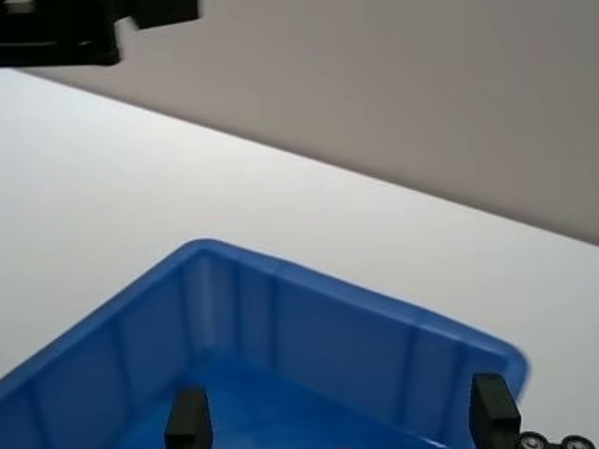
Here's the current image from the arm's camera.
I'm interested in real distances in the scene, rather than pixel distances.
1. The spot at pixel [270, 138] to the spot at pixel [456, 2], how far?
22.0 centimetres
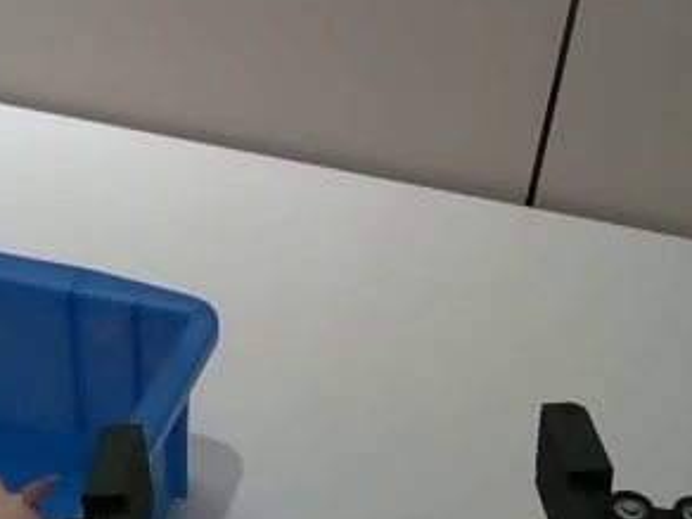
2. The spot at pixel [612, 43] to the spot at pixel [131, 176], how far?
26.6 centimetres
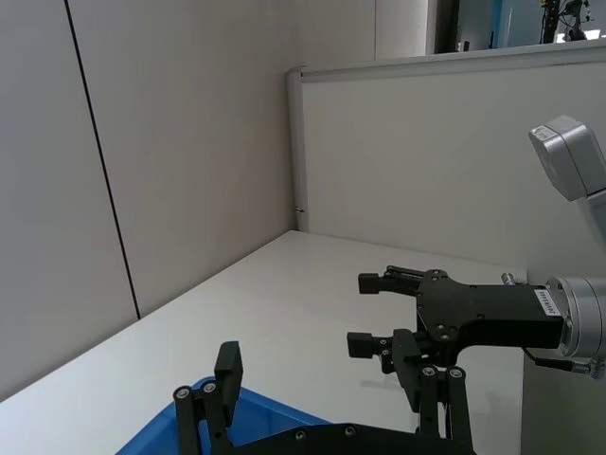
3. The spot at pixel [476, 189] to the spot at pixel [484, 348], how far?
30.9 centimetres
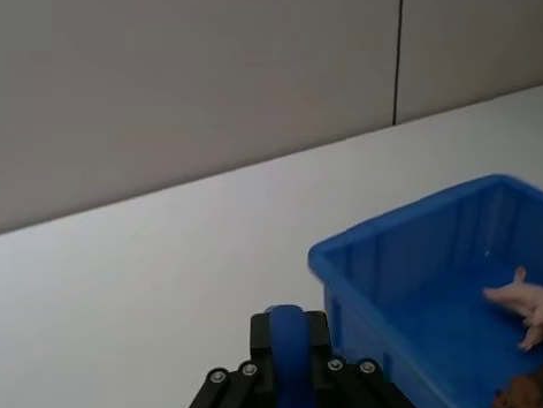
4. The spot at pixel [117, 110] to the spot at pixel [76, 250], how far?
13.7 centimetres
